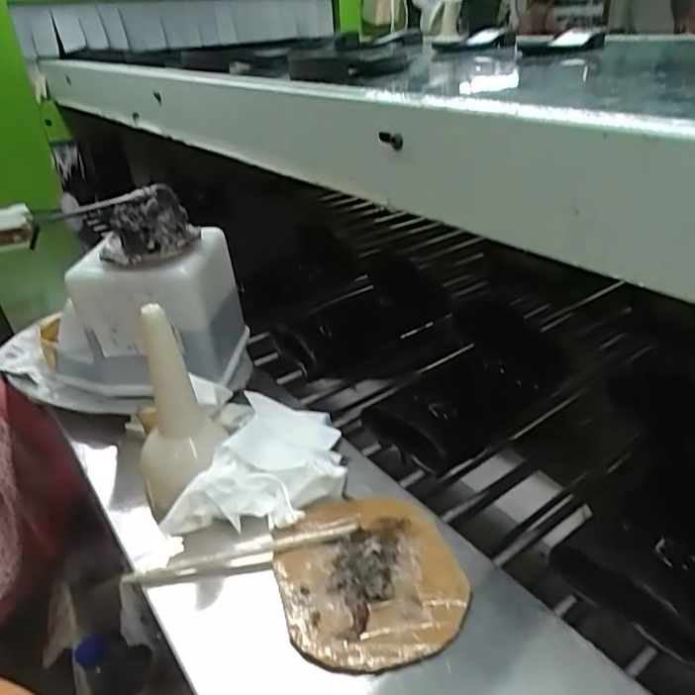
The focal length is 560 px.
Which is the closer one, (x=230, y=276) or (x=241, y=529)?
(x=241, y=529)

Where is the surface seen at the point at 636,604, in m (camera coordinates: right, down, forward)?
(0.227, 0.203, 0.442)

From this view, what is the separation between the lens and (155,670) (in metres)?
0.794

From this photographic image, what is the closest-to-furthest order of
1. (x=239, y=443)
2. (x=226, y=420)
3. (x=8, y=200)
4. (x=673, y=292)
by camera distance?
(x=673, y=292) < (x=239, y=443) < (x=226, y=420) < (x=8, y=200)

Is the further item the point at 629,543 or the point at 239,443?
the point at 239,443

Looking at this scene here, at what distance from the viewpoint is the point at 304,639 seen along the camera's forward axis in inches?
16.21

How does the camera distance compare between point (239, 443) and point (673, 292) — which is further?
point (239, 443)

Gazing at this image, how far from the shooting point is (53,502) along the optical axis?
3.175 feet

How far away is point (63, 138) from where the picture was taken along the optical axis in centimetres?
136.6

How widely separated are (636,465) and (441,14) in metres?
2.134

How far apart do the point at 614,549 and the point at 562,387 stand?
317 mm

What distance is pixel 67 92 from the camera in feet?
3.792

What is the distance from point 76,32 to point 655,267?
1.418m

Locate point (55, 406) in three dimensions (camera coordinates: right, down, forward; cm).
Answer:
(-33.9, 6.9, 65.3)

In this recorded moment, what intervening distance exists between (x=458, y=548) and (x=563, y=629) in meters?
0.103

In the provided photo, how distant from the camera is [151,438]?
55.3 cm

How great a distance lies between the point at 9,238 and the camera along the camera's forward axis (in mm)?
1274

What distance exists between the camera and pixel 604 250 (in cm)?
32.9

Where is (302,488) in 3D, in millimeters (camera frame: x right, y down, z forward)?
(-41, 129, 514)

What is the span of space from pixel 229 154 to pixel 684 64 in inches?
35.41

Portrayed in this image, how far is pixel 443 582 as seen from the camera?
1.463 ft

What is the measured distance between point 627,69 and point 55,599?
136.3cm

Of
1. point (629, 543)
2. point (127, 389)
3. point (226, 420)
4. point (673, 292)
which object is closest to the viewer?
point (673, 292)
